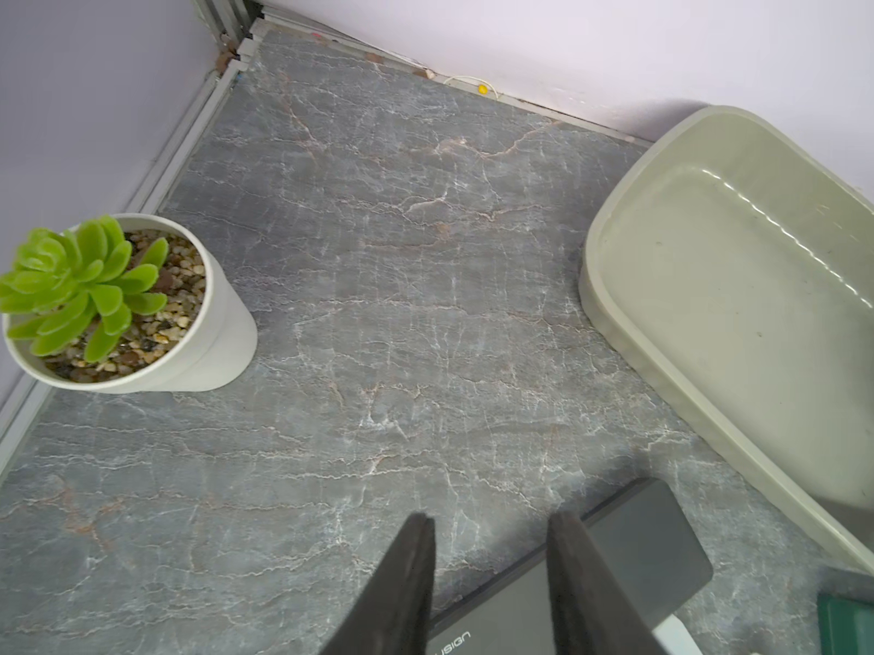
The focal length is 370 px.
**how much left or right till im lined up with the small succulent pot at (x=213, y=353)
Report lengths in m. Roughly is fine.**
left 0.16 m

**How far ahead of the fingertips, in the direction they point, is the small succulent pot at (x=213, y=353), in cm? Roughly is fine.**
approx. 12 cm

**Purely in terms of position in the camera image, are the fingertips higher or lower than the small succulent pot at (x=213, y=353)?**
lower

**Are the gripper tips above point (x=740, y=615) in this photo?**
yes

